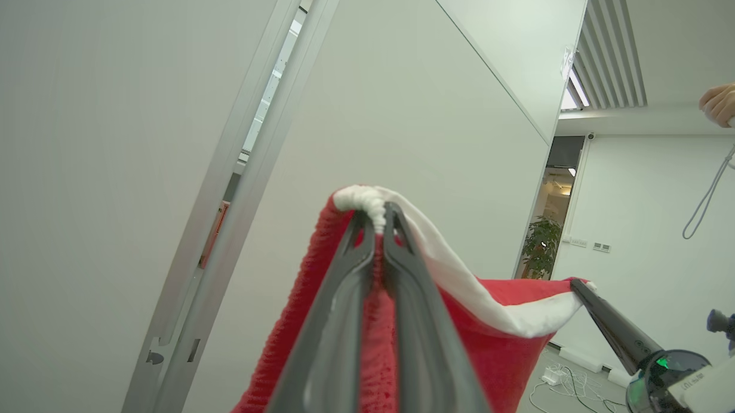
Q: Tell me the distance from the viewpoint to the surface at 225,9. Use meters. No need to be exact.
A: 0.35 meters
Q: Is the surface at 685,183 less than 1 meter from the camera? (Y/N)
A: N
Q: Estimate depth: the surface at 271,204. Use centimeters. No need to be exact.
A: 45 centimeters
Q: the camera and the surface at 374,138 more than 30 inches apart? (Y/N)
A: N
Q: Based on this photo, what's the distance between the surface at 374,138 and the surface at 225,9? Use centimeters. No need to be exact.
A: 30 centimeters
